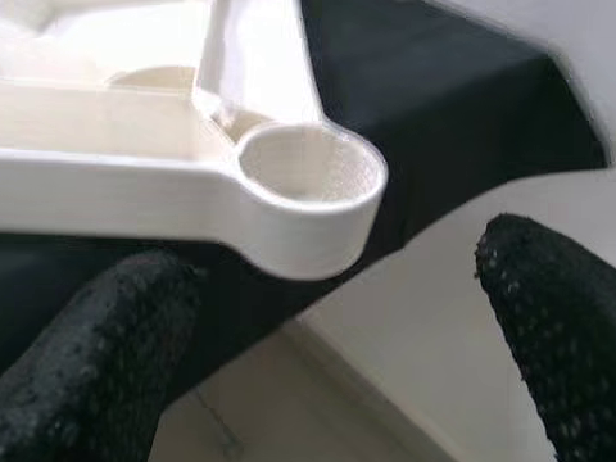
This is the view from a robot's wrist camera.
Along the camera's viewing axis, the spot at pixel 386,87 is 300 mm out.
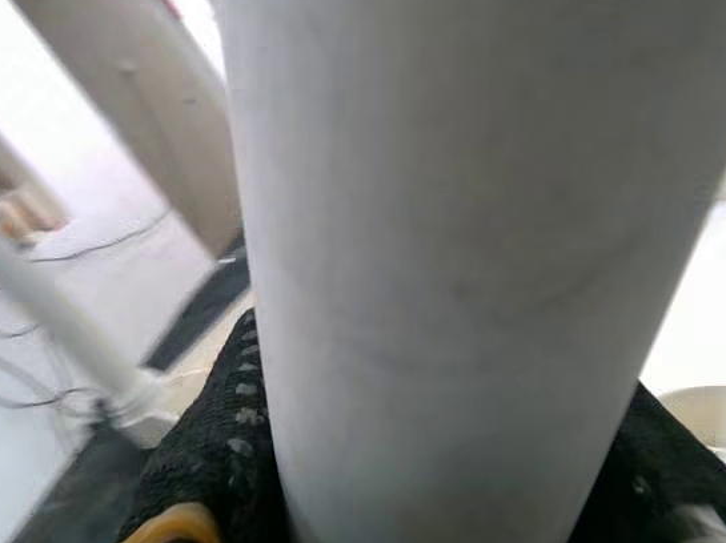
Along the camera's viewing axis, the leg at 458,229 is 46 mm out.
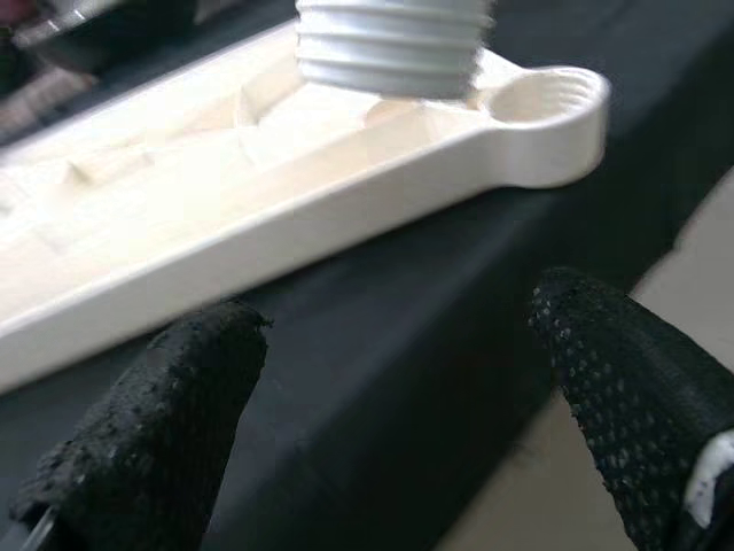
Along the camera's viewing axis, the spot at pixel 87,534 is 53 mm out.
